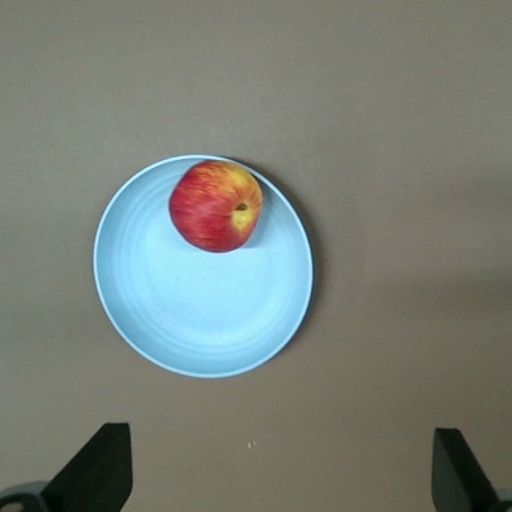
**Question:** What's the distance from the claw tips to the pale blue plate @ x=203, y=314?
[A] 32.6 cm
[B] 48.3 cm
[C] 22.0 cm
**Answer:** [A] 32.6 cm

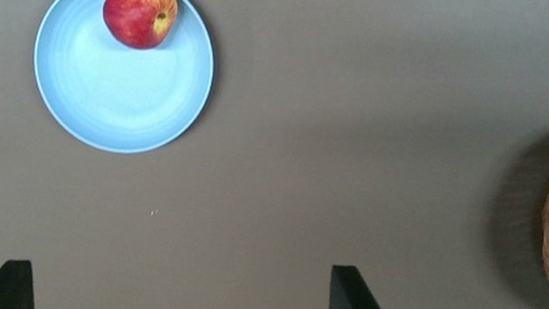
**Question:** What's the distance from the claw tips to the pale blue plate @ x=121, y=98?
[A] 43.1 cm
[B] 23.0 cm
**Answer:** [A] 43.1 cm

